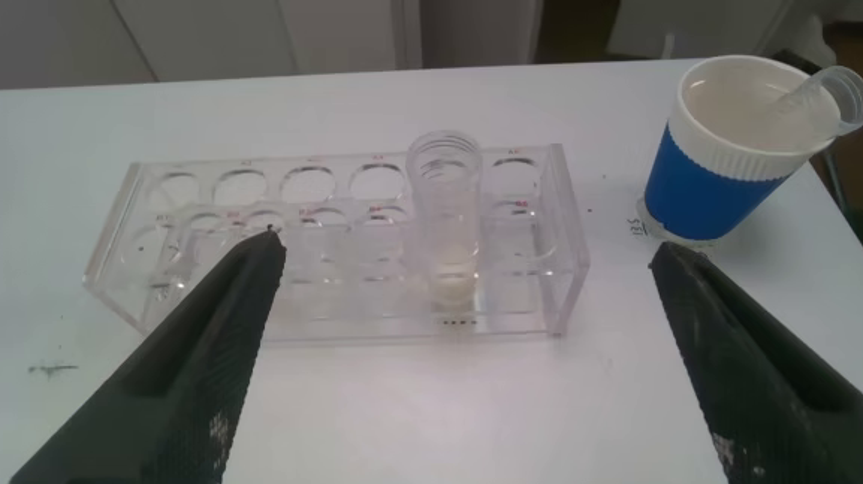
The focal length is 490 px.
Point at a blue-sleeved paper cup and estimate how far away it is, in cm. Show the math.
Position in the image: (715, 177)
Opposite edges: (677, 94), (766, 195)
Span in the image = sqrt((766 - 677)**2 + (195 - 94)**2) = 135 px
Actual span ~ 7.2 cm
Depth = focal length * actual span / span in the image = 490 * 7.2 / 135 = 26.1 cm
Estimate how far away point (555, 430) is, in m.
0.252
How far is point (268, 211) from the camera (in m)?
0.250
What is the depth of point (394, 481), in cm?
24.2
